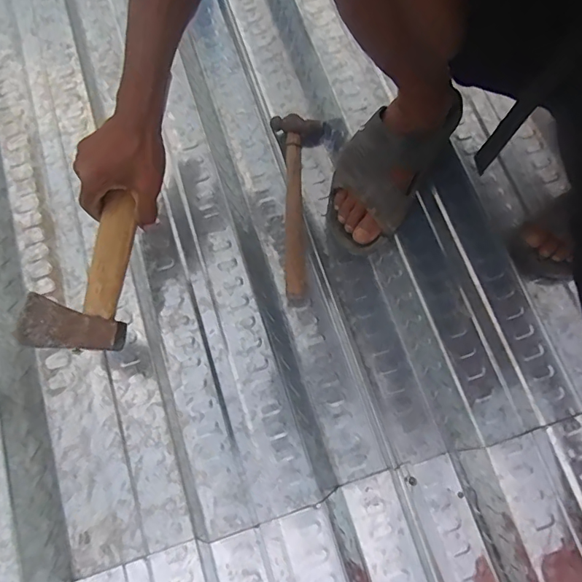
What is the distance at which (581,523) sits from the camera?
0.50 meters

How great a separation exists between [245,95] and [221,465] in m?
0.53

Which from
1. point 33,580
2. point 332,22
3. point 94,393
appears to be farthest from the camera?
point 332,22

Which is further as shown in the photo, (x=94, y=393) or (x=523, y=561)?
(x=94, y=393)

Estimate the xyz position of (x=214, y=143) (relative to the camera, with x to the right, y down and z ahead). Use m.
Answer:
(-0.109, -0.208, 0.648)

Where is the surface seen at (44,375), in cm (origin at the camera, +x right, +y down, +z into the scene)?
(-31.6, 10.8, 58.9)

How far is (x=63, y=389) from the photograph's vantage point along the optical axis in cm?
58.6

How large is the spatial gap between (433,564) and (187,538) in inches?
11.24

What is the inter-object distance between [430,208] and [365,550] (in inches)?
16.69

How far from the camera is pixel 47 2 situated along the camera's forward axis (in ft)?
2.48

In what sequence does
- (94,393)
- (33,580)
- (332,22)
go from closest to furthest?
(33,580), (94,393), (332,22)

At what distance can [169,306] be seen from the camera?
55.9cm

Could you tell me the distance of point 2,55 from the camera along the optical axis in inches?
28.63

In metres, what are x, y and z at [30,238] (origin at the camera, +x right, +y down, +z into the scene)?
(-0.362, -0.073, 0.638)

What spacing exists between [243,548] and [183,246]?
35.4 cm

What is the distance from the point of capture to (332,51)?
0.68 meters

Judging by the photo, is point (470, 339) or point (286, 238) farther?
point (286, 238)

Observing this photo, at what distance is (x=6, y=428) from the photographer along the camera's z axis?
1.733 ft

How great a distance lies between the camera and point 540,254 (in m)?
0.63

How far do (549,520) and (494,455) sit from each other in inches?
3.32

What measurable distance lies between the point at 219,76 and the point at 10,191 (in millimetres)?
355

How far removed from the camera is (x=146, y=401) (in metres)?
0.58
